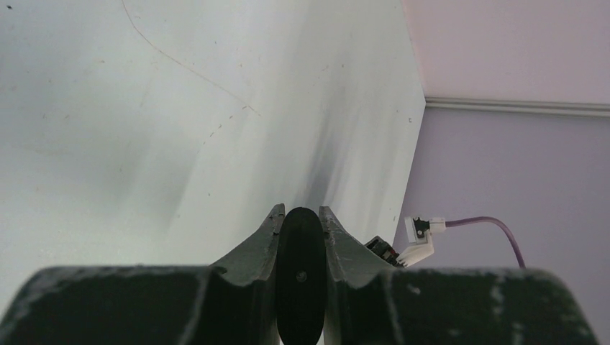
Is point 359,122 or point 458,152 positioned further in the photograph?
point 458,152

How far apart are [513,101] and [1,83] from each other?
42.15 inches

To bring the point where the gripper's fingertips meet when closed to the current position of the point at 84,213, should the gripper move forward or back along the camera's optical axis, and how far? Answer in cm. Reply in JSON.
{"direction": "forward", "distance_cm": 3.8}

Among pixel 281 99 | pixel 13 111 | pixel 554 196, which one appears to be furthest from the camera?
pixel 554 196

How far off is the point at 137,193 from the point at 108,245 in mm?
38

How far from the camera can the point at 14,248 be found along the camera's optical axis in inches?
6.37

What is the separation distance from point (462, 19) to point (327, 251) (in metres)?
0.740

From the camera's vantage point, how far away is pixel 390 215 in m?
0.821

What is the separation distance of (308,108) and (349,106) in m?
0.122

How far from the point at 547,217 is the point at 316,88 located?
776 mm

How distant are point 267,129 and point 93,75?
16.8cm

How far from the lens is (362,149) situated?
0.574 m

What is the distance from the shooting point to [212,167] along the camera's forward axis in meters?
0.270

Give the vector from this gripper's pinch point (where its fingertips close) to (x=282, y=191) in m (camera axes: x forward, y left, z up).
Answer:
(0.219, 0.028, -0.003)

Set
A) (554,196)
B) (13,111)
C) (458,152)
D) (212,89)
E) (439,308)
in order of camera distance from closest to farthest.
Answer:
(439,308) < (13,111) < (212,89) < (554,196) < (458,152)

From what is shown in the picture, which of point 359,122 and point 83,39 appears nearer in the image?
point 83,39

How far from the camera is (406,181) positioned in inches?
36.25

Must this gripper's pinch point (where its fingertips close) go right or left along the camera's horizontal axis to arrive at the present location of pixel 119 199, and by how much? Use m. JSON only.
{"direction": "left", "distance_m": 0.123}

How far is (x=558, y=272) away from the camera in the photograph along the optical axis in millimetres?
763

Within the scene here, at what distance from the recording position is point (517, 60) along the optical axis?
28.79 inches

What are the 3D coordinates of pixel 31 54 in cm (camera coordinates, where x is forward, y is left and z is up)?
(15.5, 13.9, 6.0)

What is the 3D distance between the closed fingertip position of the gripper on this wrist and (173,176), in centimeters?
13.5

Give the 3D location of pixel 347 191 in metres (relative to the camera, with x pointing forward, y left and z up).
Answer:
(0.538, -0.069, -0.032)

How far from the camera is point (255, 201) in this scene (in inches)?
12.87

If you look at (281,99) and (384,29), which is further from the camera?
(384,29)

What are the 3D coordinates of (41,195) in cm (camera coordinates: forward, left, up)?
(16.8, 14.6, -1.2)

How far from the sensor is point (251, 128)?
304 mm
